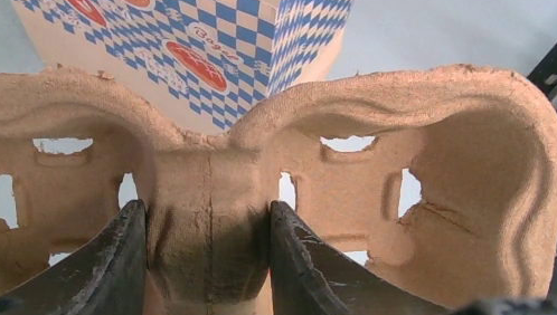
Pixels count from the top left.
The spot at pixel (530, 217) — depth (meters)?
0.155 m
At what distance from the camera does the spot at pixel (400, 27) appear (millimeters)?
563 mm
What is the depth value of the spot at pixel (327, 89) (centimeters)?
13.3 cm
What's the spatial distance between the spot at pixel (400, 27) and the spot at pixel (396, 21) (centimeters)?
0.9 cm
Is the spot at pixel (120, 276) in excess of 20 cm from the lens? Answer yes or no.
No
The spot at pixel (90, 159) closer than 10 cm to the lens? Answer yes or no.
No
